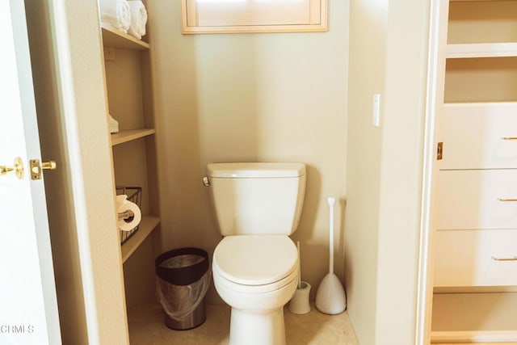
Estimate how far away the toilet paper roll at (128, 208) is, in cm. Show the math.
Endpoints: (125, 195), (125, 231)
Real size ≈ 14.2 cm
Apparent size = 231 − 195 = 36 px
Focal length ≈ 390 px
Distance from the camera = focal length × real size ÷ apparent size = 390 × 14.2 ÷ 36 = 153.8 cm
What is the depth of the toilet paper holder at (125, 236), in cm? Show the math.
Endpoints: (119, 186), (123, 244)
Real size ≈ 27.9 cm
Apparent size = √((123 − 119)² + (244 − 186)²) = 58 px
Distance from the camera = focal length × real size ÷ apparent size = 390 × 27.9 ÷ 58 = 187.6 cm
